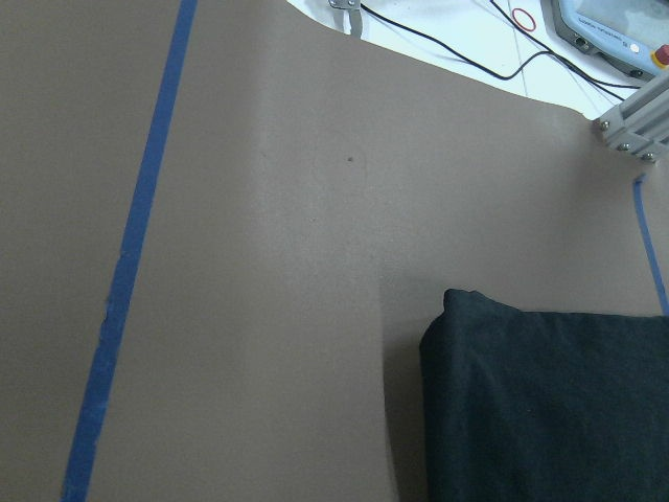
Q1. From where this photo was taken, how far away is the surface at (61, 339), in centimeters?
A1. 22.1 cm.

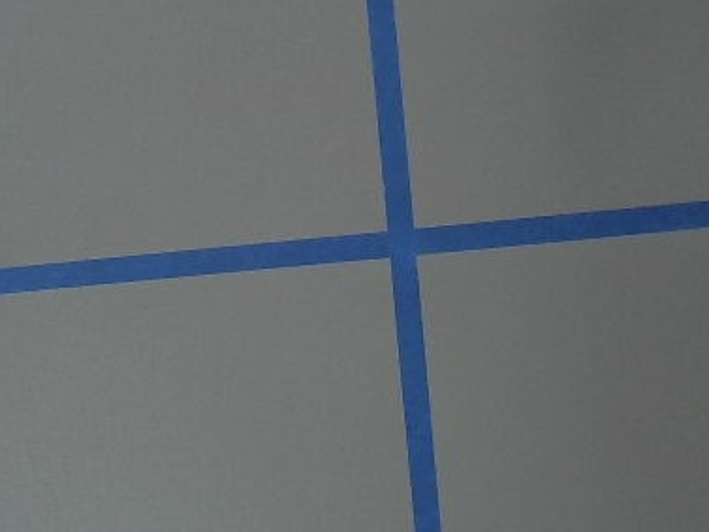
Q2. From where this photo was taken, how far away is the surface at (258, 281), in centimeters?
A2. 33.3 cm.

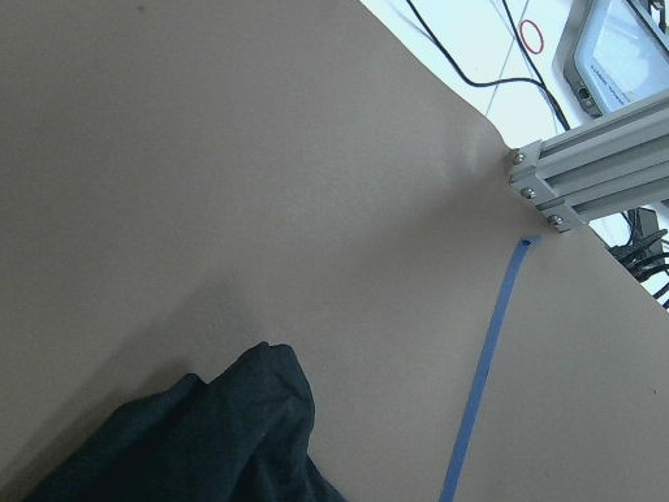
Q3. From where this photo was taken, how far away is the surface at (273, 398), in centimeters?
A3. 26.8 cm.

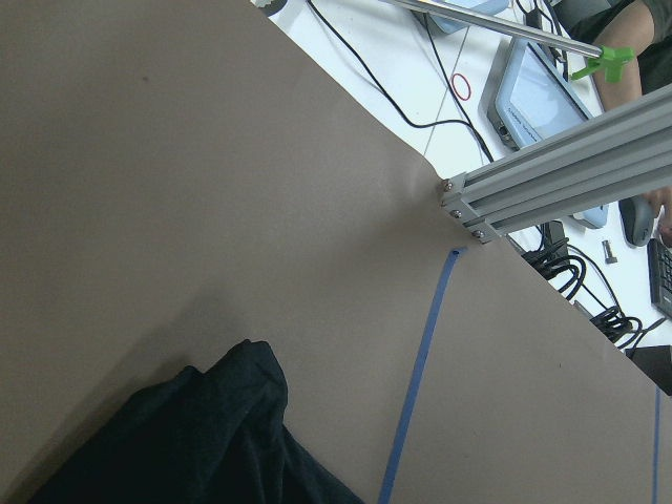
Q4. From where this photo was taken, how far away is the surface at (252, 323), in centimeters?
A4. 31.1 cm.

